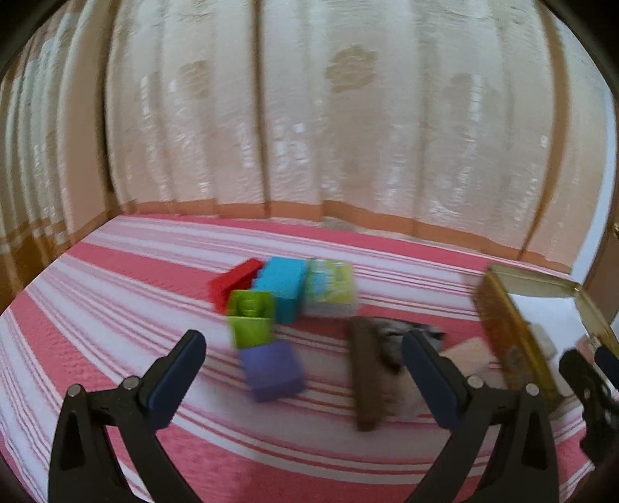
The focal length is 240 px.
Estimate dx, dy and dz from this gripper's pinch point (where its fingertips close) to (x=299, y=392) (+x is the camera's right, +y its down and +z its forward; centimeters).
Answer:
(-0.2, 5.7, 2.2)

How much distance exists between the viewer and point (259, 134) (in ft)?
1.02

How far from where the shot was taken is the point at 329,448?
118 mm

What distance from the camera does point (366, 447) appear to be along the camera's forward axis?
0.12m

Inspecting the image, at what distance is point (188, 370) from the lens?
3.30 inches

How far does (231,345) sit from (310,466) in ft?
0.39

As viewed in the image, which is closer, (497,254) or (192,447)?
(192,447)

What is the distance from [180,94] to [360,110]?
0.30 meters

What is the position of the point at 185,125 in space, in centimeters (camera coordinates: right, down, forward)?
(-20.1, -23.8, 31.9)

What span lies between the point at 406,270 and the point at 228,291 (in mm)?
226

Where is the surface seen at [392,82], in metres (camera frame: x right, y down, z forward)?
(0.122, -0.246, 0.232)

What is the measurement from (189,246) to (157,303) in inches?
4.88

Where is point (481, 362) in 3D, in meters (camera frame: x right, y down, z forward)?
(0.129, 0.071, 0.124)

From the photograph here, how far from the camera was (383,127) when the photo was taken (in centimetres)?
27.9

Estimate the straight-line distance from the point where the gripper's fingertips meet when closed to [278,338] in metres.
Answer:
0.08

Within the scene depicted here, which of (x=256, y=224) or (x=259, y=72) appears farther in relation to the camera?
(x=256, y=224)

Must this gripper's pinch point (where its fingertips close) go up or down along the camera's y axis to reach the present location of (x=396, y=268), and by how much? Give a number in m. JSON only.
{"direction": "up", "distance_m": 0.029}

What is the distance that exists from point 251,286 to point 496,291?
0.859 feet

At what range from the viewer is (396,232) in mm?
372

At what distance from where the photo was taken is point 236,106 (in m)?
0.28

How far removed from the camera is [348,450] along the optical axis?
0.12 m

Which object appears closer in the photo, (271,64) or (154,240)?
(271,64)

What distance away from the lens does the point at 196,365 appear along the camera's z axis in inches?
3.60

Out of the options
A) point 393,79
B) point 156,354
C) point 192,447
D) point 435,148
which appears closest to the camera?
point 192,447

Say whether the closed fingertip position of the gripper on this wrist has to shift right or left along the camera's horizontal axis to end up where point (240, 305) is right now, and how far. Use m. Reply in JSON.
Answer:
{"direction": "left", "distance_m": 0.048}

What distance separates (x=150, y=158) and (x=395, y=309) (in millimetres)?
478

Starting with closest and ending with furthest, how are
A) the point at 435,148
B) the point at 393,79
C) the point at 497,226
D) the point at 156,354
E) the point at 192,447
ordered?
the point at 192,447 → the point at 156,354 → the point at 393,79 → the point at 435,148 → the point at 497,226
